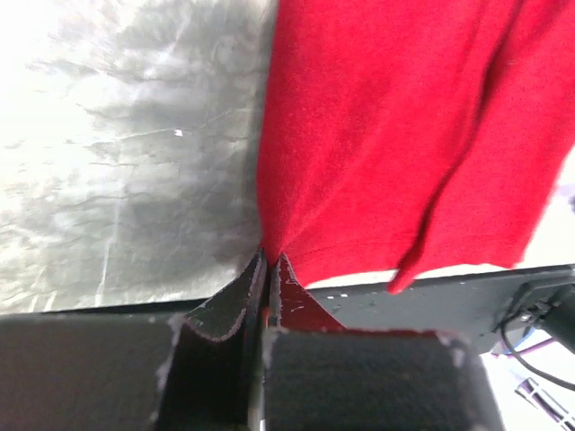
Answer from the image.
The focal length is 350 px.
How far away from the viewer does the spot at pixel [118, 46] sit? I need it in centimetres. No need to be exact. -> 10
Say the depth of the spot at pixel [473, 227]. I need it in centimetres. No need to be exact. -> 23
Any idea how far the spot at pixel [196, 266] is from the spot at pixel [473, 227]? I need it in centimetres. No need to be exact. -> 18
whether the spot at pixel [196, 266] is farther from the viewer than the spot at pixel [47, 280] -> Yes
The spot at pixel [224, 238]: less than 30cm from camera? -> Yes
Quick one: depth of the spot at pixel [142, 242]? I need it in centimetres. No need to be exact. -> 14
